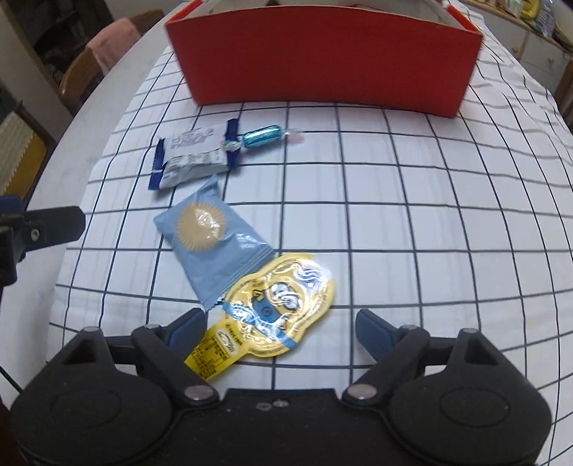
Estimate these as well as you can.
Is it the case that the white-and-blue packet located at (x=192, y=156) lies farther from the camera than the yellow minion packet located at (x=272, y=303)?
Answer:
Yes.
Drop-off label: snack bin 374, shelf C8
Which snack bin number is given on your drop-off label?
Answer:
The label gives snack bin 374.
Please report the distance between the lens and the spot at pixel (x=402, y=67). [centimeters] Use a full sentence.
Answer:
The estimated depth of the spot at pixel (x=402, y=67) from the camera is 19.5 cm.
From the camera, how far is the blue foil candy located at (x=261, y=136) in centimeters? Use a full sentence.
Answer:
Along the camera's viewing axis, the blue foil candy located at (x=261, y=136) is 21.8 cm out.
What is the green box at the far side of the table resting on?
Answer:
The box is red, not green, and it is resting on the white cloth with dark grid lines.
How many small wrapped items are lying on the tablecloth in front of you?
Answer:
There are four small wrapped items on the tablecloth.
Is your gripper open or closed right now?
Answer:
My gripper is open, with its two fingers apart.
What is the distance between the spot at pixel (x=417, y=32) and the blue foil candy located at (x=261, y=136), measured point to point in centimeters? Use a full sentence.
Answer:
The spot at pixel (x=417, y=32) and the blue foil candy located at (x=261, y=136) sit about 15.8 cm from each other.
